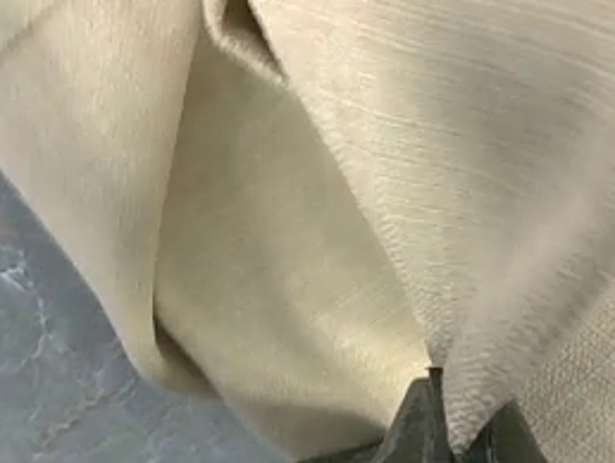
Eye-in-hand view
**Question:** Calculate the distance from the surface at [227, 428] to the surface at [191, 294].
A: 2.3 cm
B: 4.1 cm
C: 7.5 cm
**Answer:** B: 4.1 cm

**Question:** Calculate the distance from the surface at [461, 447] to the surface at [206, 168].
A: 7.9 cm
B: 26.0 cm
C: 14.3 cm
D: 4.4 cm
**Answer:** A: 7.9 cm

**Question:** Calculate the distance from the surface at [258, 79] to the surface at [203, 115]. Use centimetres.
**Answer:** 1.3 cm

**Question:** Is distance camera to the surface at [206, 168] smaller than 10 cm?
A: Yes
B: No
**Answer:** B: No

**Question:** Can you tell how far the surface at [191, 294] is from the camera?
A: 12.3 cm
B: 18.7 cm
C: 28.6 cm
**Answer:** B: 18.7 cm

